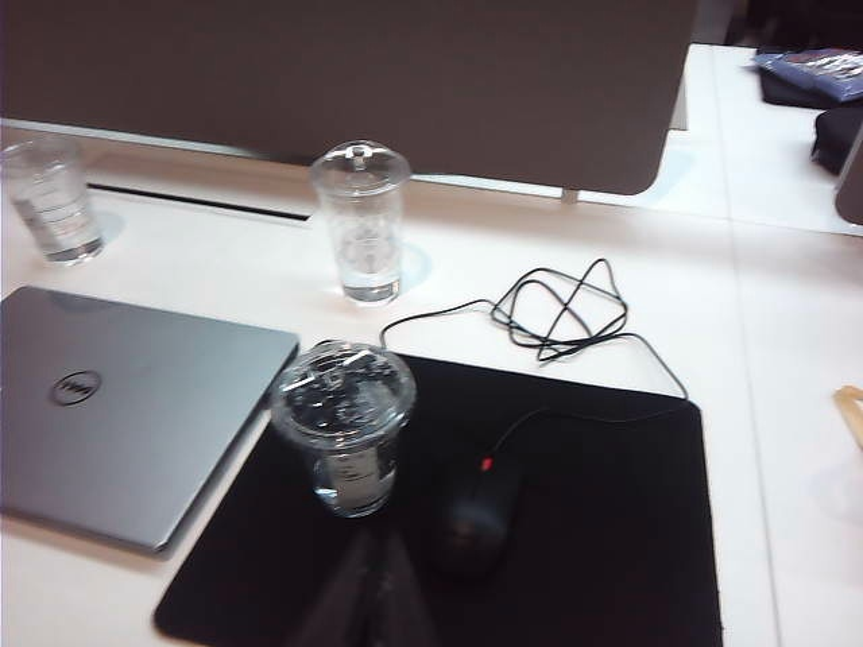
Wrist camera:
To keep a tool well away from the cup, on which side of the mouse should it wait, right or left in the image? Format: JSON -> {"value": "right"}
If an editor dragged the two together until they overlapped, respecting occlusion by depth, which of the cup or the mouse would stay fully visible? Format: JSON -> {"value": "the mouse"}
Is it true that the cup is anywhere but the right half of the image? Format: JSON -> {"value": "yes"}
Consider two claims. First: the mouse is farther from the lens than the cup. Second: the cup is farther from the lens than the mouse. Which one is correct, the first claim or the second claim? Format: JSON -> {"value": "the second claim"}
